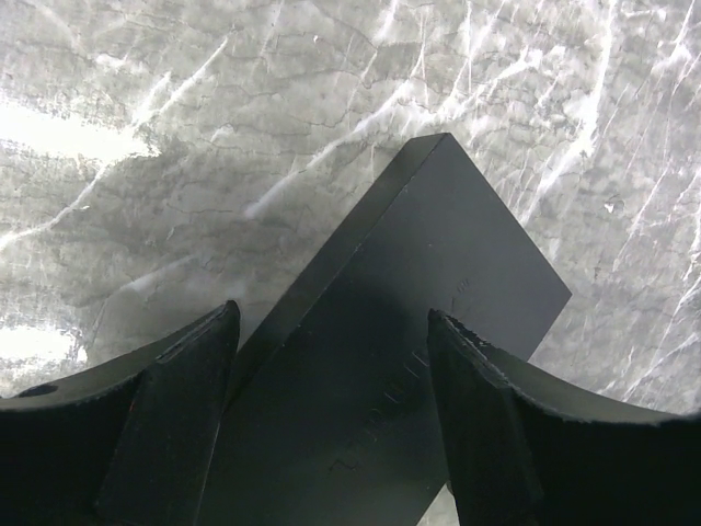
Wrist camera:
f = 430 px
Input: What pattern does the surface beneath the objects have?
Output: It has a grey marble-like pattern with white veins and fine dark, crack-like lines.
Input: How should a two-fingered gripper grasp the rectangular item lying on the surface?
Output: Across its narrower width, by opposite sides
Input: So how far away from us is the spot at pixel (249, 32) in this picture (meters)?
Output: 0.141 m.
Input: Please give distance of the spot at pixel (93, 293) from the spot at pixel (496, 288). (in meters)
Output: 0.144 m.
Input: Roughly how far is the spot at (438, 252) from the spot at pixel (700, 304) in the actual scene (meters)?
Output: 0.246 m.
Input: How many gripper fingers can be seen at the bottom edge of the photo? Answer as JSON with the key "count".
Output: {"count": 2}
